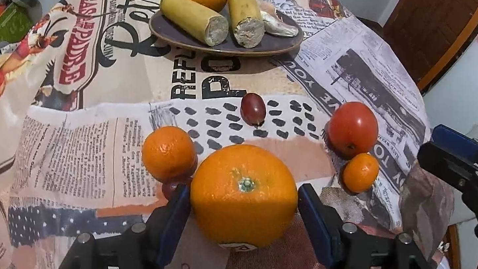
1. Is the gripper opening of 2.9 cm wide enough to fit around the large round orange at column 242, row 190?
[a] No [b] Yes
a
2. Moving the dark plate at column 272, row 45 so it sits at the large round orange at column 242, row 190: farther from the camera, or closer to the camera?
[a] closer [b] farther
a
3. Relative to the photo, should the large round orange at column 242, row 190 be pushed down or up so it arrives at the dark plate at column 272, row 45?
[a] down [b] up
b
